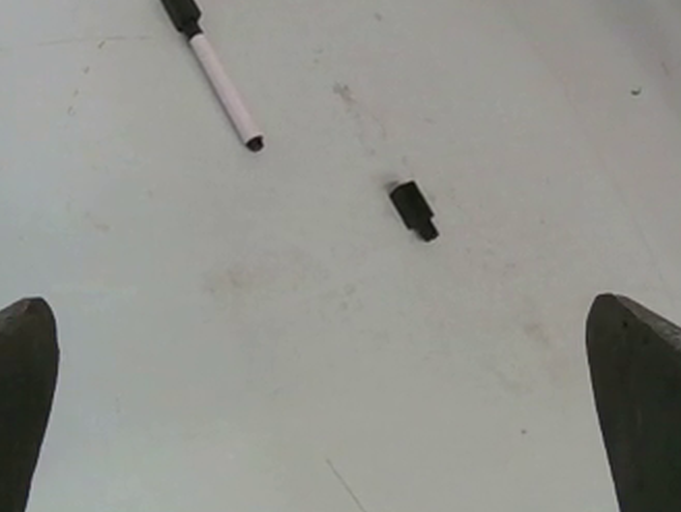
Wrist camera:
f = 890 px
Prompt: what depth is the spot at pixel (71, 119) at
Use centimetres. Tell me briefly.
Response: From where the picture was taken, the spot at pixel (71, 119) is about 42.7 centimetres away.

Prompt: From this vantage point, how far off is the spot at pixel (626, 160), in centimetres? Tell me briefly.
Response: The range from the camera to the spot at pixel (626, 160) is 58.6 centimetres.

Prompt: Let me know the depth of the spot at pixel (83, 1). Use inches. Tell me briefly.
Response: From where the picture was taken, the spot at pixel (83, 1) is about 18.1 inches away.

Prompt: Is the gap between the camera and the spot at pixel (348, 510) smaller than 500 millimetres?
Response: Yes

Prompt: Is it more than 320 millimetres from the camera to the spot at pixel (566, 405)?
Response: Yes

